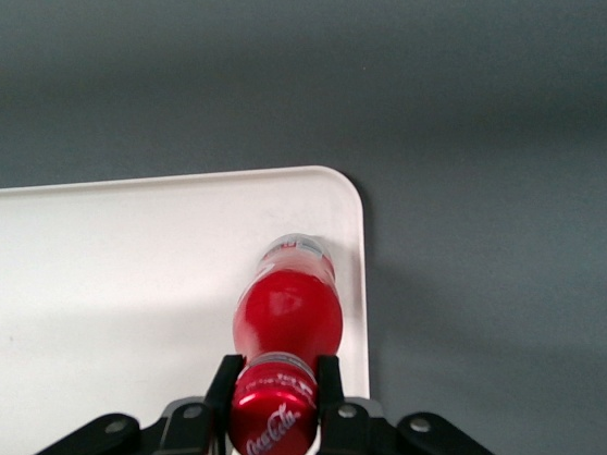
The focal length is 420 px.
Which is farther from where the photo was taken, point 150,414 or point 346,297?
point 150,414

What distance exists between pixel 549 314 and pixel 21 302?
1.344 feet

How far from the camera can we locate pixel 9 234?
1.148ft

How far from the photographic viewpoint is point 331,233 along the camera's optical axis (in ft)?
0.998

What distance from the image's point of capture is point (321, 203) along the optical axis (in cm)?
30.6

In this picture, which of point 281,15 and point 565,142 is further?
point 281,15

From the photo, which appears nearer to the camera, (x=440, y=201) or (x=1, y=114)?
(x=440, y=201)

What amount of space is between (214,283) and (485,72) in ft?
0.805

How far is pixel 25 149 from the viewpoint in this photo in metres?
0.348

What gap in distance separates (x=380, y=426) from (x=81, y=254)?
0.308 metres

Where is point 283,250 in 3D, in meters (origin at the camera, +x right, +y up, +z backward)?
(-0.011, -0.013, -0.226)

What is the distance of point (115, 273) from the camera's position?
0.333 m

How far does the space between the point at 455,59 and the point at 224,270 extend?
22.4 cm

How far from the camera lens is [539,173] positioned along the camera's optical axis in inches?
11.09

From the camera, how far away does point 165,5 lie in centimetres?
32.8

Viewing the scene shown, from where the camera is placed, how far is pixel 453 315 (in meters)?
0.290

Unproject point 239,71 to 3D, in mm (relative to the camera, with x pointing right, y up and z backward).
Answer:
(-48, 118, -318)

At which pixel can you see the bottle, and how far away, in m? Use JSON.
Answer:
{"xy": [287, 306], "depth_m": 0.160}

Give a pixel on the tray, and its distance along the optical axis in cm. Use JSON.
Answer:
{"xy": [90, 290], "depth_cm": 33.7}
